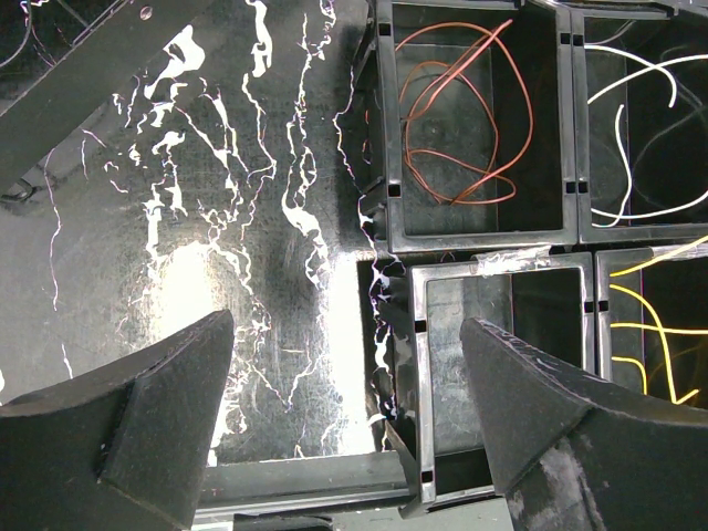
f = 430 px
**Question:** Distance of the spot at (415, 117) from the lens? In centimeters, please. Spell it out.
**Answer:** thirty-two centimetres

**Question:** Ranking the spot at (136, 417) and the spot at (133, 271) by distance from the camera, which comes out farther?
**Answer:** the spot at (133, 271)

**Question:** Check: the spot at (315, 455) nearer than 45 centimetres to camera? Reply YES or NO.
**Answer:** YES

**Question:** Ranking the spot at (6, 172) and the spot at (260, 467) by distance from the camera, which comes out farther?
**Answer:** the spot at (260, 467)

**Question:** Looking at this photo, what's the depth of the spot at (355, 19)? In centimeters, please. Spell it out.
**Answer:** thirty-one centimetres

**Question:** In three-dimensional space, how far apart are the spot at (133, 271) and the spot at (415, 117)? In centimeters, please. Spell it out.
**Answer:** twenty-three centimetres

